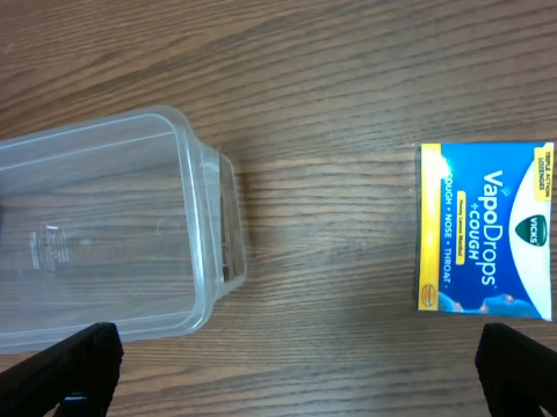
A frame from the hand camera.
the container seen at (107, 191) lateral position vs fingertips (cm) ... 17.0 left
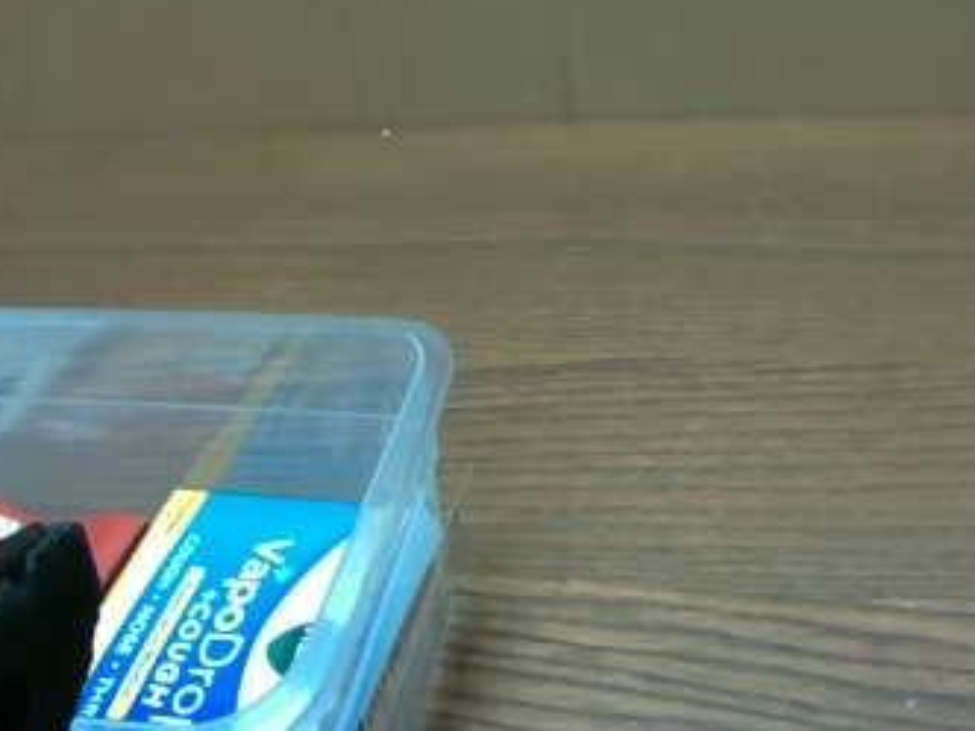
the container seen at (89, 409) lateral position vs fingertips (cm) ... 14.8 left
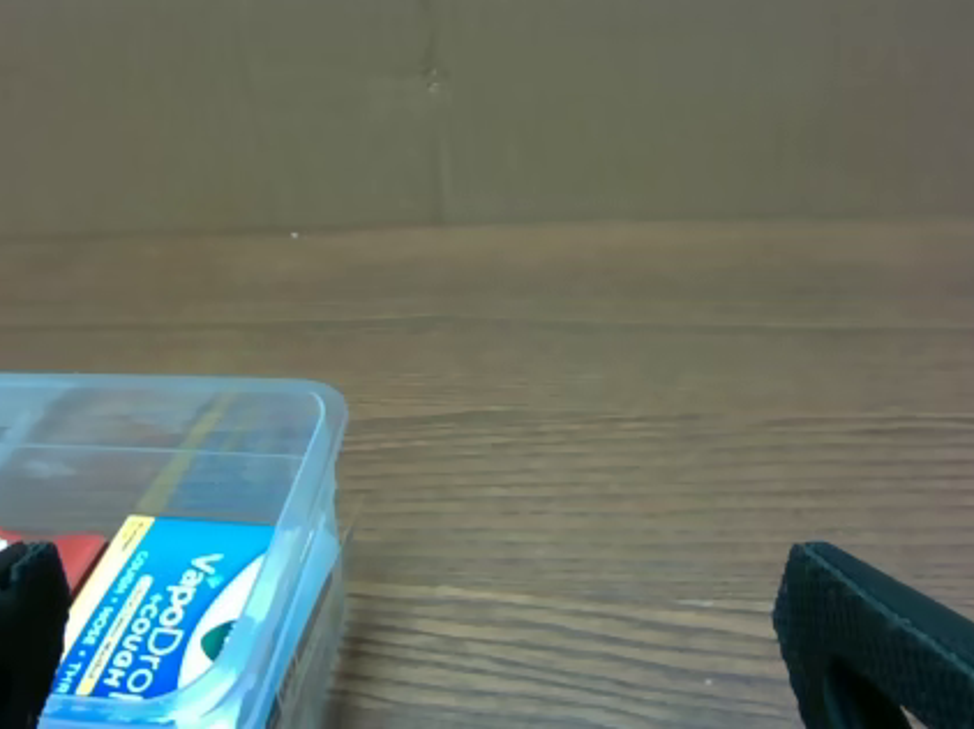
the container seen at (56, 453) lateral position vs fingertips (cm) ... 15.0 left
